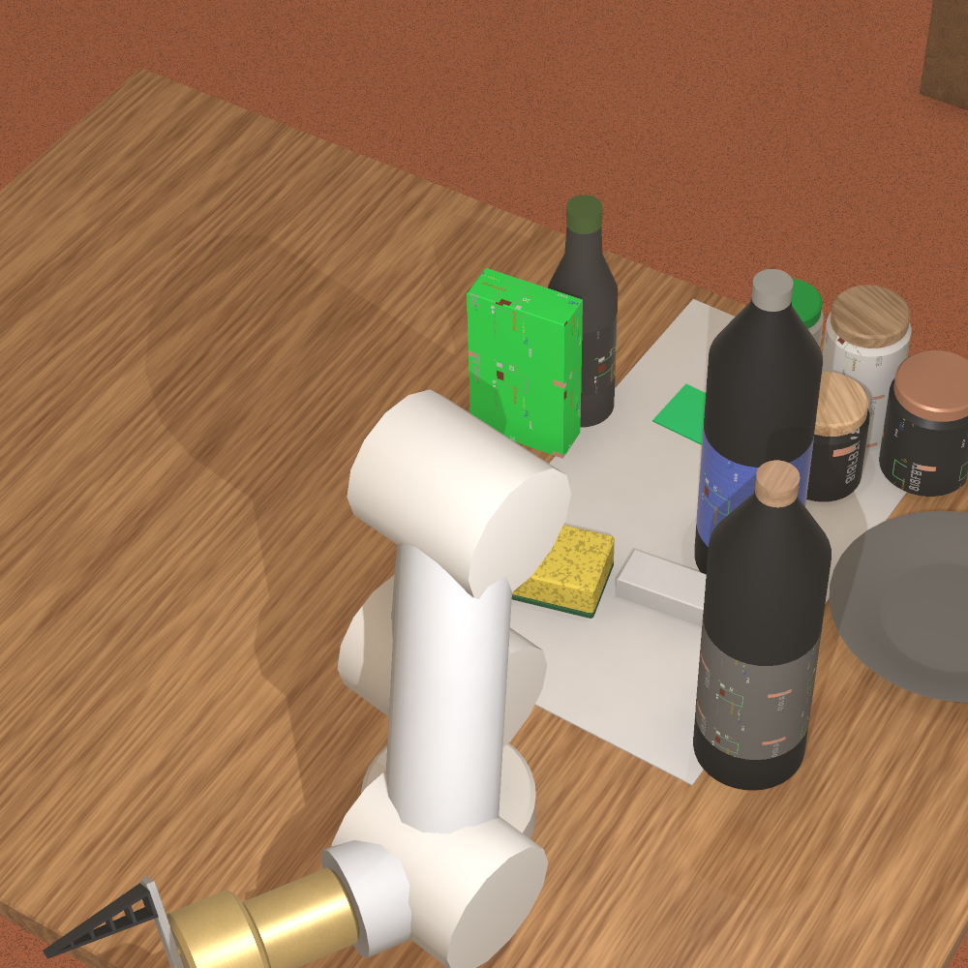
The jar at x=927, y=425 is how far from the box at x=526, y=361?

1.1 ft

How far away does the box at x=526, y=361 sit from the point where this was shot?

6.7 ft

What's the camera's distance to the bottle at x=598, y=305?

6.6 ft

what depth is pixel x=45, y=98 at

12.8 ft

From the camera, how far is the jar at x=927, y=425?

6.5 ft

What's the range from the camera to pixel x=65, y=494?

6.8 ft

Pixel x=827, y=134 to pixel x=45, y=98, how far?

4.2 ft

